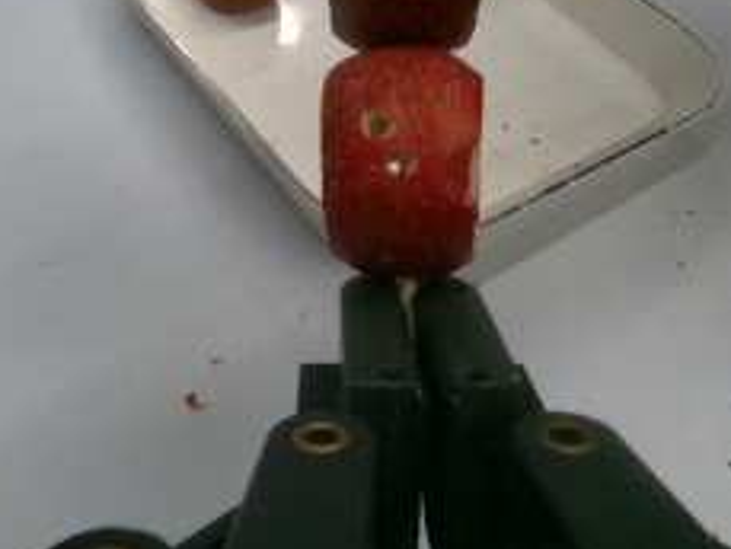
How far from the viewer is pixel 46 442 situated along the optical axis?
129 millimetres

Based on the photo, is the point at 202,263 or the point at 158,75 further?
the point at 158,75

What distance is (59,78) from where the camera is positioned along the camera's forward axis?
0.188m

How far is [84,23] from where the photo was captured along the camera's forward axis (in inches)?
8.01

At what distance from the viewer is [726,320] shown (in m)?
0.182

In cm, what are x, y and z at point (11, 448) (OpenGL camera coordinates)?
(-6.7, -3.3, -12.7)

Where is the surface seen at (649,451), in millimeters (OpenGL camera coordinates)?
(62, -39, -154)

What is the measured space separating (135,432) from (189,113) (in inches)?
3.70

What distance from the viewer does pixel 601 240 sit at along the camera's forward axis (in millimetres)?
191

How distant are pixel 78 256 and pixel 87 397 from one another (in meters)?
0.036

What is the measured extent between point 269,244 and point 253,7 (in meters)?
0.086

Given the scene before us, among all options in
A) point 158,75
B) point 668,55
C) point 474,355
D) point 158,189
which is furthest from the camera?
point 668,55

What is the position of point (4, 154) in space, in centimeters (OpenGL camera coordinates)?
(-9.0, 3.0, -16.9)

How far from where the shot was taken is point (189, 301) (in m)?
0.154

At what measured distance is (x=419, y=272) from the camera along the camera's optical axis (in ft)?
0.304

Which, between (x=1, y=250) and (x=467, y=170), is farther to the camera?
(x=1, y=250)

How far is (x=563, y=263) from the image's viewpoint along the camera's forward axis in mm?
183

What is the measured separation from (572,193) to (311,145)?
0.075 meters

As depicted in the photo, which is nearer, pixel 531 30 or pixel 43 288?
pixel 43 288

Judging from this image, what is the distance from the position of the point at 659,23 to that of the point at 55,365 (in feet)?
0.686

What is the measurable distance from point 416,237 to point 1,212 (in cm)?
11.6

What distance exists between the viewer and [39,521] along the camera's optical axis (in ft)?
0.396

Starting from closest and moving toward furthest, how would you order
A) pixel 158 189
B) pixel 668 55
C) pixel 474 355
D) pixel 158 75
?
pixel 474 355
pixel 158 189
pixel 158 75
pixel 668 55
